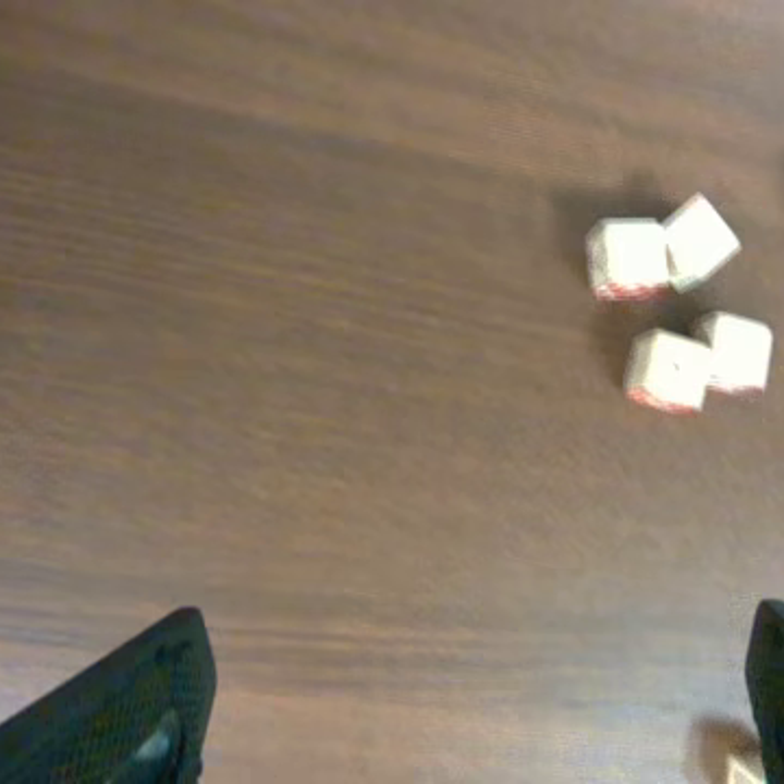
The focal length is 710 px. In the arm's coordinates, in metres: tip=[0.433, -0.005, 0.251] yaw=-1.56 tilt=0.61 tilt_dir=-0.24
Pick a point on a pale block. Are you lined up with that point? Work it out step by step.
Pale block: at (704, 242)
Spot straight below the gripper: (393, 529)
Error right in the image ~ 0.153 m
Error up in the image ~ 0.145 m
Image right, in the arm's axes = (cos(yaw), sin(yaw)) = (cos(-1.56), sin(-1.56)) = (0.011, -1.000)
Image up, in the arm's axes = (-sin(yaw), cos(yaw)) = (1.000, 0.011)
Move = error right * image right + error up * image up = 0.153 * (0.011, -1.000) + 0.145 * (1.000, 0.011) = (0.147, -0.151) m
New position = tip + move = (0.433, -0.005) + (0.147, -0.151) = (0.580, -0.156) m
Distance to move = sqrt(0.147**2 + (-0.151)**2) = 0.211 m
Lined up (within 0.02 m)? 0.211 >= 0.02, so no
